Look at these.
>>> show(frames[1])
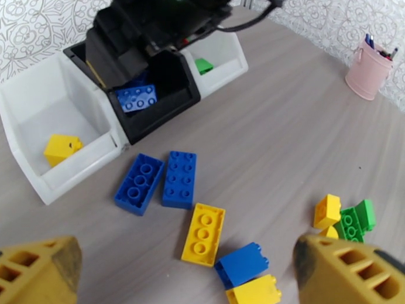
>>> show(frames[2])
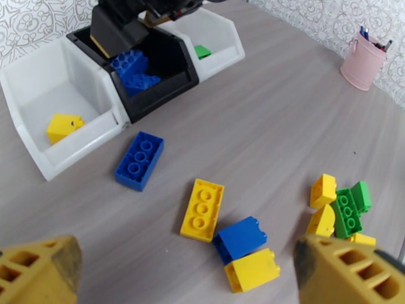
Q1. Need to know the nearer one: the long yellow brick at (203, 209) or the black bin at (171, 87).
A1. long yellow brick

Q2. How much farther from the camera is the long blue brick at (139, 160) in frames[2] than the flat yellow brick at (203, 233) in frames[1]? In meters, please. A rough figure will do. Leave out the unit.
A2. 0.04

